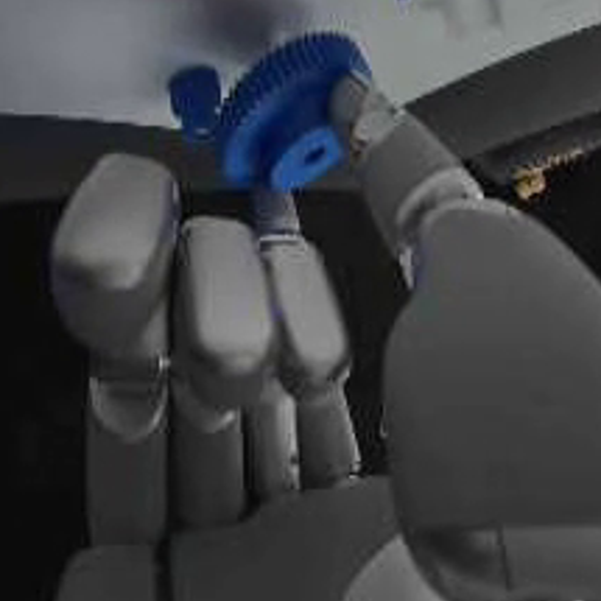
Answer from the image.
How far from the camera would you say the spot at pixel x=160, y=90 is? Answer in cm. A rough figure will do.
15 cm, roughly.
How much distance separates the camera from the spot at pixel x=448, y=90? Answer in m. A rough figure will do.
I'd say 0.26 m.
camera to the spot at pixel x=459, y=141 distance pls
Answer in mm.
It's about 448 mm away.
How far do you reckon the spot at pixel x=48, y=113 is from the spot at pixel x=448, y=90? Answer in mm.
I'd say 267 mm.
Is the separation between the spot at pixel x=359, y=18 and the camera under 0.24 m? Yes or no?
Yes.
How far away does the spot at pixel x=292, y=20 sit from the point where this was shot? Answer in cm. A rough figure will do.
13 cm or so.
